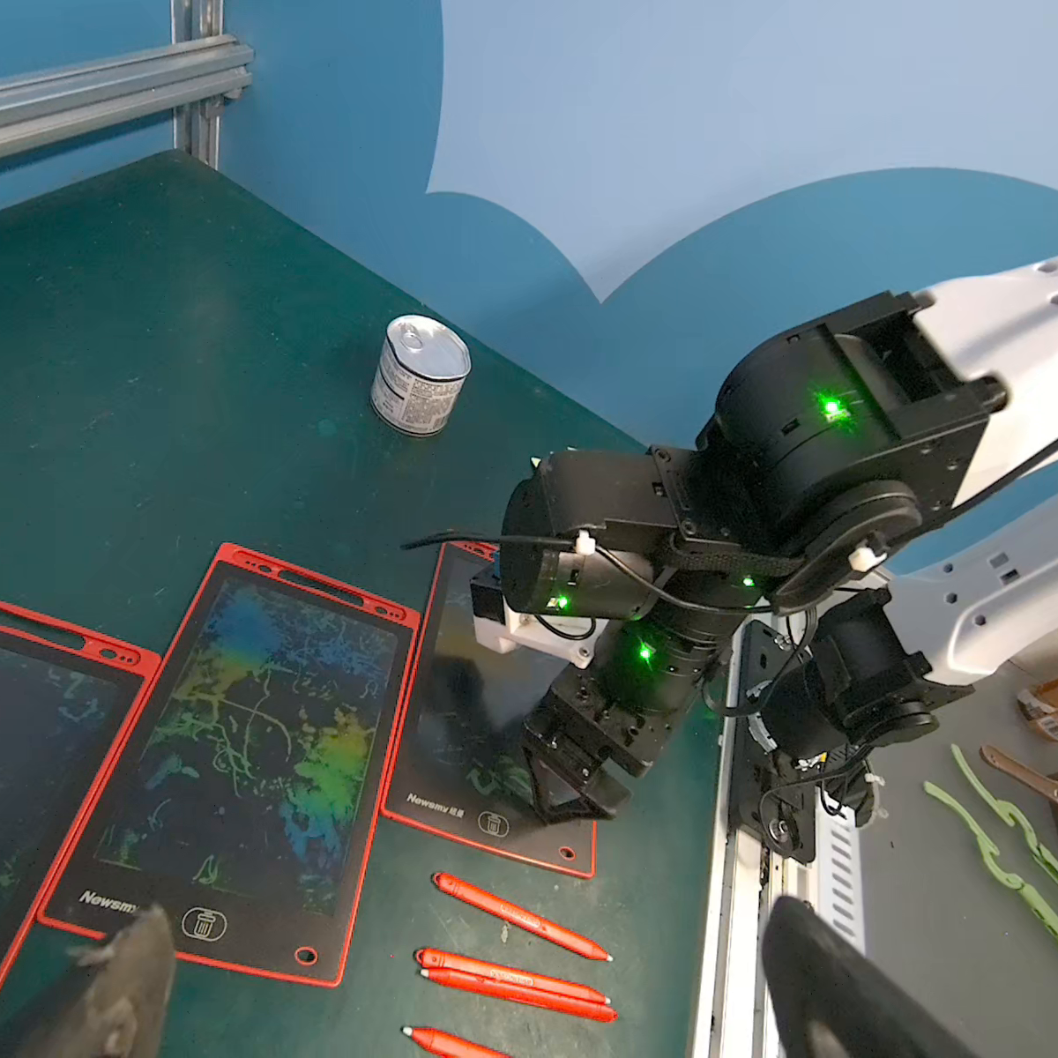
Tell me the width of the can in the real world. 0.070 meters, roughly.
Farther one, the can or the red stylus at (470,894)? The can is more distant.
